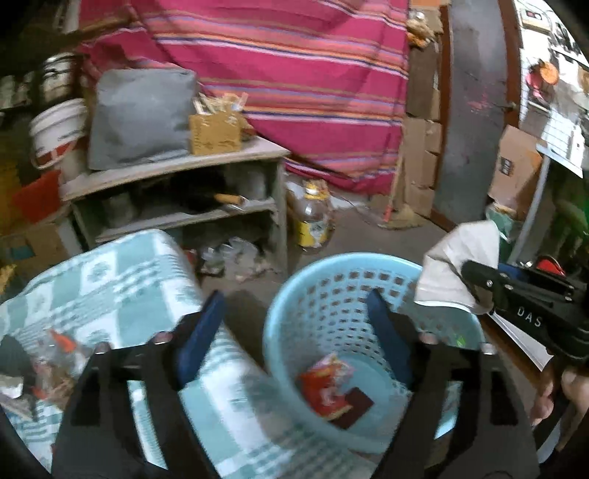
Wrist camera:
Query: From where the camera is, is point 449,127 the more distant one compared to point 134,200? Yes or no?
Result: yes
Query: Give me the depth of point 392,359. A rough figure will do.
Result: 82 millimetres
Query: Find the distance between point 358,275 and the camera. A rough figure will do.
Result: 313 millimetres
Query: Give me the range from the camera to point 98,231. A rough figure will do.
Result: 605 millimetres
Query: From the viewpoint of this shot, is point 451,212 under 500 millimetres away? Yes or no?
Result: no
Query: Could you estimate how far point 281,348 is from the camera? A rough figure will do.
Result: 185 millimetres
